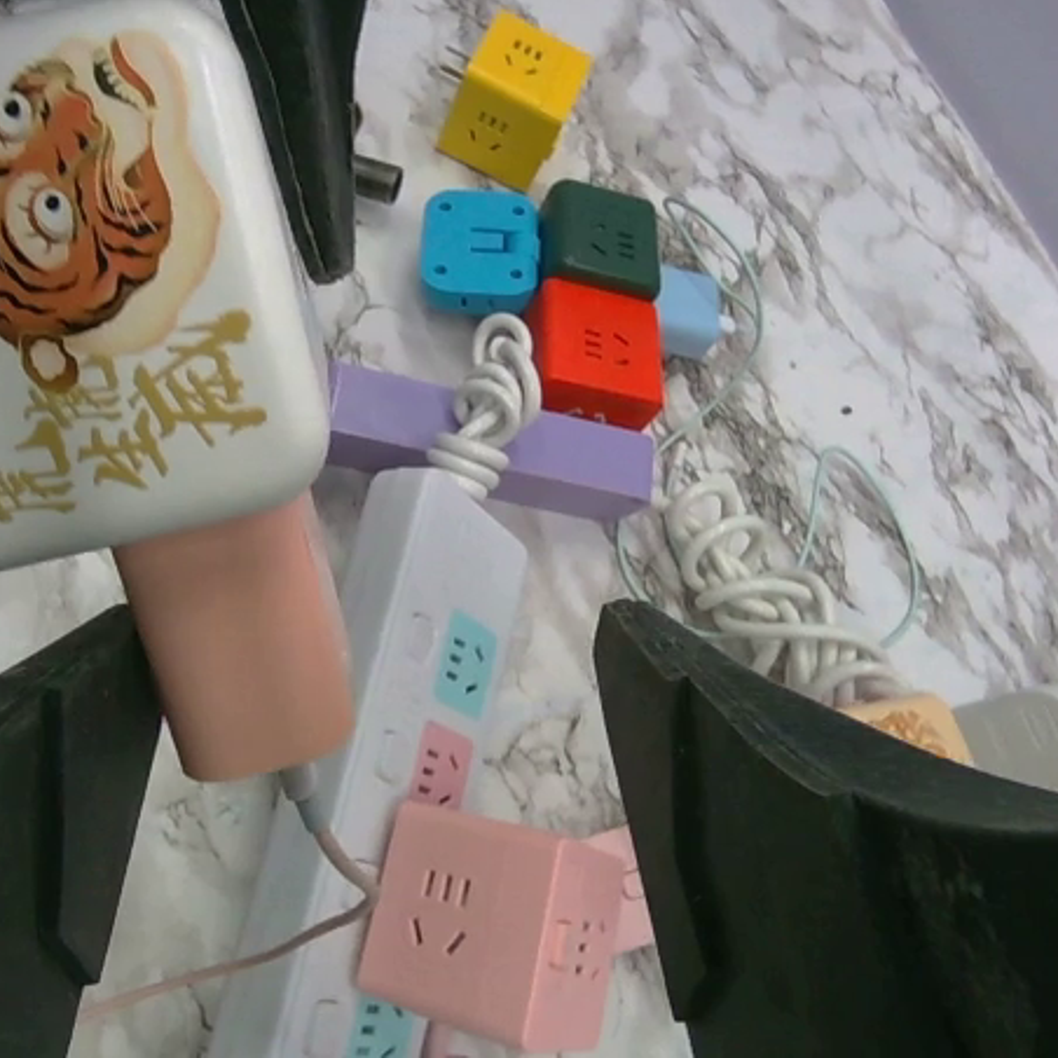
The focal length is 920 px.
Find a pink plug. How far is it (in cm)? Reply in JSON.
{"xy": [497, 916], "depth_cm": 26.8}
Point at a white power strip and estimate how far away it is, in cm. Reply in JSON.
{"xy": [429, 591], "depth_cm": 33.0}
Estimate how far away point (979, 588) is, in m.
0.50
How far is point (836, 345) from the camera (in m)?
0.55
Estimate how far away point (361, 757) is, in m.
0.30
